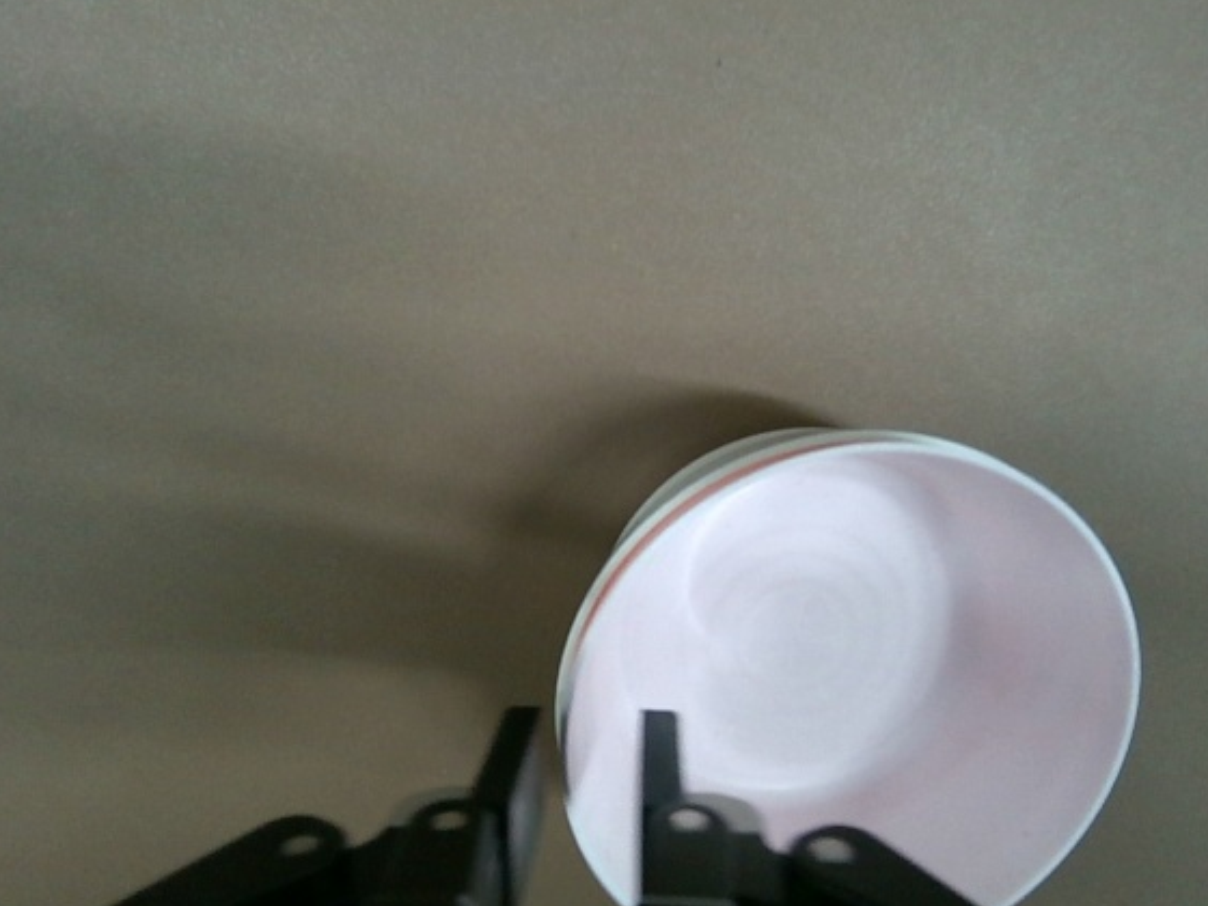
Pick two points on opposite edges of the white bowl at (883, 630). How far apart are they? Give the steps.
Actual size ≈ 11.6 cm
Opposite edges: (562, 668), (1138, 672)
Size in the image = √((1138 - 562)² + (672 - 668)²) = 576 px
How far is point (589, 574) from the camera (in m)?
0.20
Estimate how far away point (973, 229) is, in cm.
18.5
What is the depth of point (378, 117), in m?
0.17
